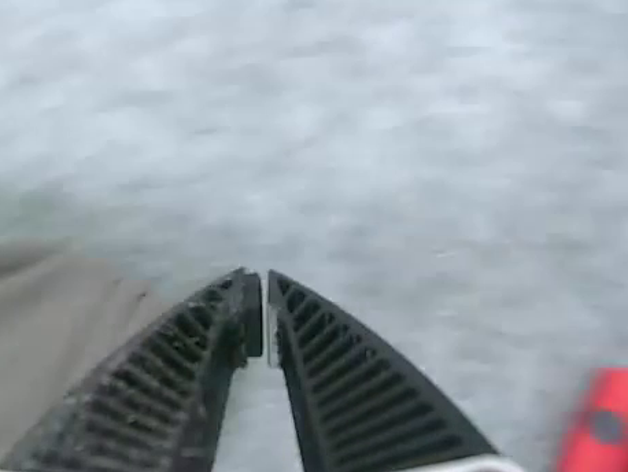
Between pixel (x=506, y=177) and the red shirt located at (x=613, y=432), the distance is 7.4 cm.
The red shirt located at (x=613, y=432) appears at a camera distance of 17.3 cm.
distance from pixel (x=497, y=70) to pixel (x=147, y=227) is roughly 10.0 cm
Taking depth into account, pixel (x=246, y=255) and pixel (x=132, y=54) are 5.7 cm apart.
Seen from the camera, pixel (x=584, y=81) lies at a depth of 16.9 cm.
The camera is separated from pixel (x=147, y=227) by 15.5 cm.
